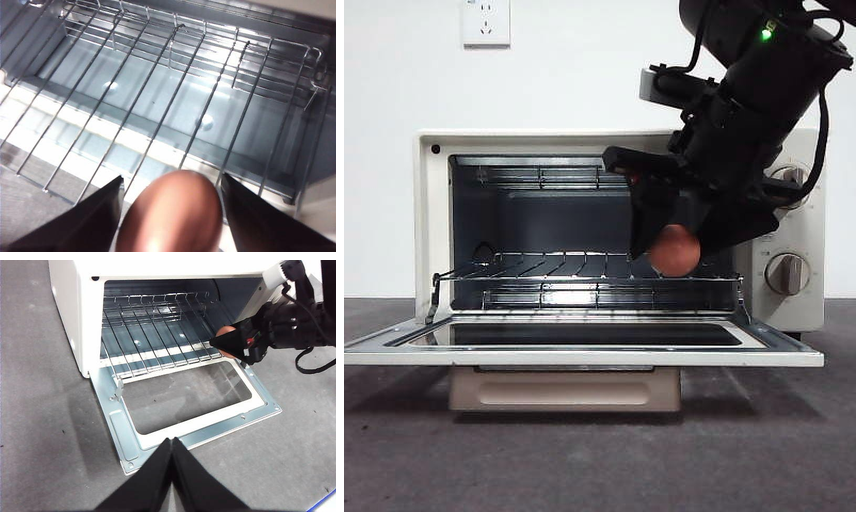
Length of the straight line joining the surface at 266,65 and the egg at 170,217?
20.1 cm

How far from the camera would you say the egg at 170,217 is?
9.4 cm

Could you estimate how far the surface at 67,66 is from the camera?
27.2 cm

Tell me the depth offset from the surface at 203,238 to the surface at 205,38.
16.2 cm

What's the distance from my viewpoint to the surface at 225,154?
20.9 cm

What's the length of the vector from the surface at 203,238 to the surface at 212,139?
13.2 cm

